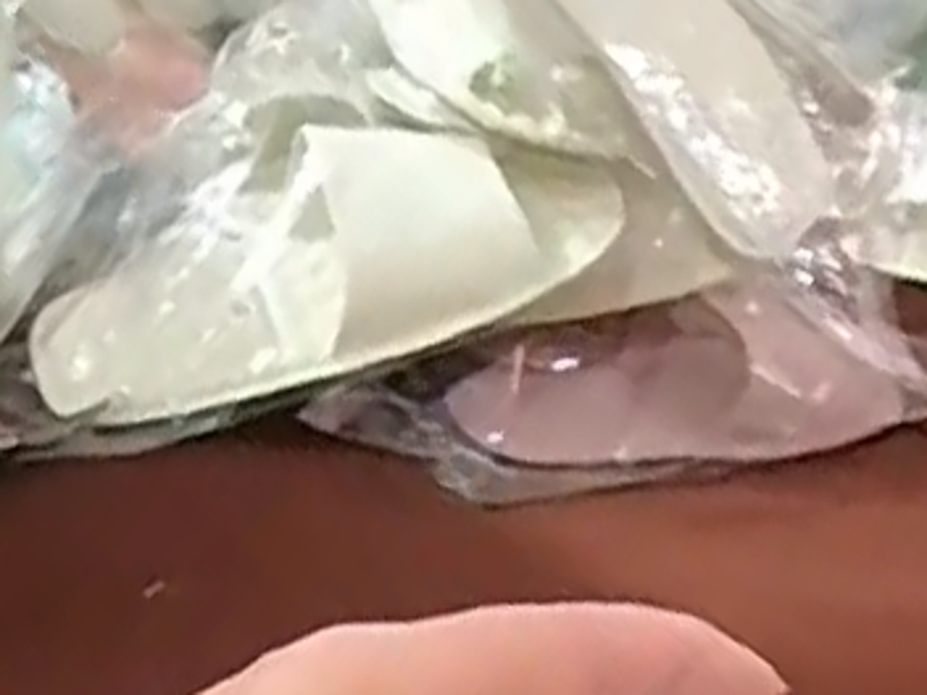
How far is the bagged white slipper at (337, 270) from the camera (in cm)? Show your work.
Edges: (27, 355), (609, 176)
Real size across the line of sight: about 26.7 cm
Size in pixels = sqrt((609 - 27)^2 + (355 - 176)^2) = 609 px
Focal length: about 1630 px
Distance from the camera = focal length * real size / size in pixels = 1630 * 26.7 / 609 = 71.5 cm
